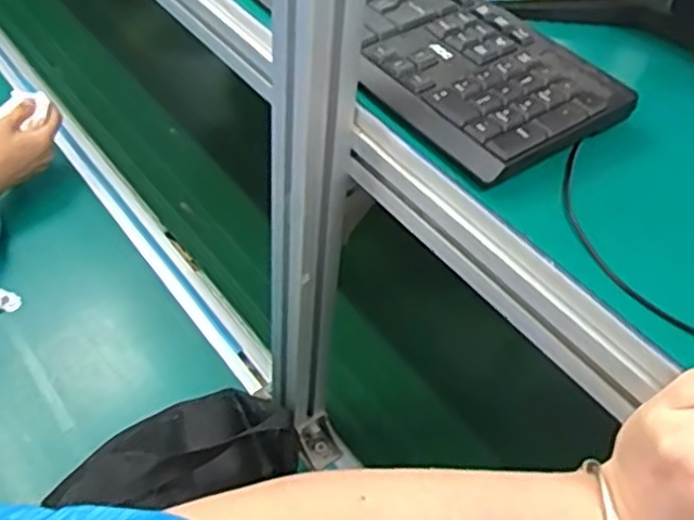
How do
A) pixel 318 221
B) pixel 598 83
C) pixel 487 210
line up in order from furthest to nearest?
pixel 318 221 → pixel 598 83 → pixel 487 210

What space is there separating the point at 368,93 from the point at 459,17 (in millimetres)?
103

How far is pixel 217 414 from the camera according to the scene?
2.471ft

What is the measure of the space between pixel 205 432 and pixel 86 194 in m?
0.410

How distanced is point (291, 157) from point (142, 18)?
1091mm

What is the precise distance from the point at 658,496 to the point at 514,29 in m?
0.325

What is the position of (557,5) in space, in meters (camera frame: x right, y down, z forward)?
(0.169, -0.205, 0.581)

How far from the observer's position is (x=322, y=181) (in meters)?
0.520

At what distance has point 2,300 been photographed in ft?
2.766

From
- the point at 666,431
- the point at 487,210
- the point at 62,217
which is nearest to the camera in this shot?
the point at 666,431

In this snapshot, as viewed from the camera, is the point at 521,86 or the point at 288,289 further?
the point at 288,289

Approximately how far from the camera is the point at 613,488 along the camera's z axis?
0.381 m

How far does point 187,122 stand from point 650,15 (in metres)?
0.862

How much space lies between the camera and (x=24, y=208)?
95.7 cm

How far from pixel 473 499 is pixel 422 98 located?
0.244 meters

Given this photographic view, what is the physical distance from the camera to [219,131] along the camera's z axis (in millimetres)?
1228

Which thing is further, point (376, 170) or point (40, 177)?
point (40, 177)

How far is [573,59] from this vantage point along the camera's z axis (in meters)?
0.503

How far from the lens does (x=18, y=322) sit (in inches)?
33.02

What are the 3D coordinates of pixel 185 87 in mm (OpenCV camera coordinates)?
(-297, -318, 1340)

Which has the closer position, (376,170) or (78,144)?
(376,170)

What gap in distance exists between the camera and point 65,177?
0.994 m

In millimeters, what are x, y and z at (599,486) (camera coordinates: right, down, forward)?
(134, 120, 387)
